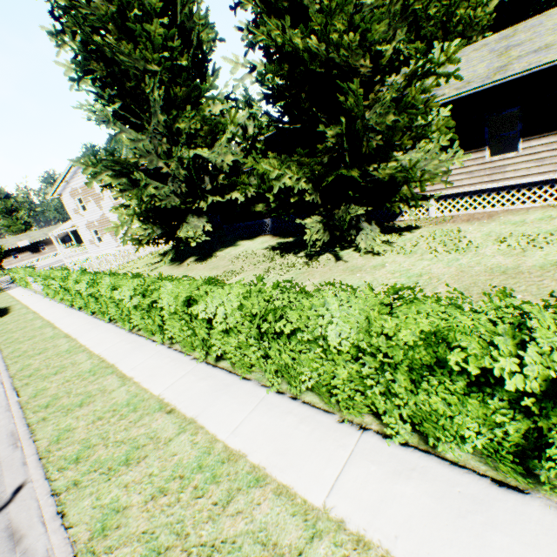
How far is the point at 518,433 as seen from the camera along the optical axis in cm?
263

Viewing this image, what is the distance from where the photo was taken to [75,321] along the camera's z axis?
40.0 ft

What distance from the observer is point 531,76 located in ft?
29.9

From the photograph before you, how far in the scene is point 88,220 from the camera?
30.3m

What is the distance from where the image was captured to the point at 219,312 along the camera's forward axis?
499 cm

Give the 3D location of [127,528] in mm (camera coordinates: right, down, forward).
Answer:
(-1860, 3081, 3430)

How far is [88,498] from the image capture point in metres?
3.96

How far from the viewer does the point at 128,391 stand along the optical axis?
20.2ft

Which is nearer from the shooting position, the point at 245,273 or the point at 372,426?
the point at 372,426

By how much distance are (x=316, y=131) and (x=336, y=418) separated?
9.97 metres

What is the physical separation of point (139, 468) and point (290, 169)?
29.0ft

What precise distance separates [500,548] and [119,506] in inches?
170

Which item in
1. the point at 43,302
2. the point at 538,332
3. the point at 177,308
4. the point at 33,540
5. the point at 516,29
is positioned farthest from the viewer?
the point at 43,302

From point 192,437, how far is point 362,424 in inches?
105

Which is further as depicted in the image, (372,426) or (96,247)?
(96,247)

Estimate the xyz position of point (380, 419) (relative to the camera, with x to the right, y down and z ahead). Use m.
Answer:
(1.43, 1.97, 3.88)

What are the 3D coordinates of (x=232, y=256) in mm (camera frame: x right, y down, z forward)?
(-2661, -1292, 16219)

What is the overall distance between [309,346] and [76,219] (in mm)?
36029

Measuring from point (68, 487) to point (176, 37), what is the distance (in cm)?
1901

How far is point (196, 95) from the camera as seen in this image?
14.8m

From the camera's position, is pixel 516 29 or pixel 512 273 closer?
pixel 512 273

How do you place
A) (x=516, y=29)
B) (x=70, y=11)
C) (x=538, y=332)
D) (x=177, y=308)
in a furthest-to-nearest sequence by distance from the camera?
(x=70, y=11) > (x=516, y=29) > (x=177, y=308) > (x=538, y=332)

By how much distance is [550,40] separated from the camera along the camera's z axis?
905 centimetres
